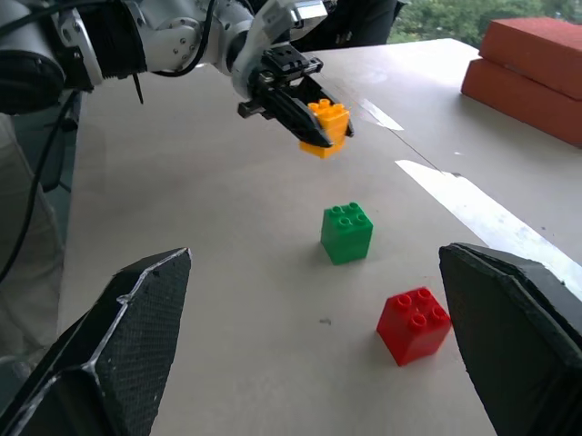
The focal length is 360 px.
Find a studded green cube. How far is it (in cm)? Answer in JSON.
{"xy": [346, 229], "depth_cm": 27.8}
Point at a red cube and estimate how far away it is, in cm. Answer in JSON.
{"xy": [413, 329], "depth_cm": 21.2}
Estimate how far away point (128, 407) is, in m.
0.064
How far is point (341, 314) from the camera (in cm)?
25.9
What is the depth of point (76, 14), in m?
0.276
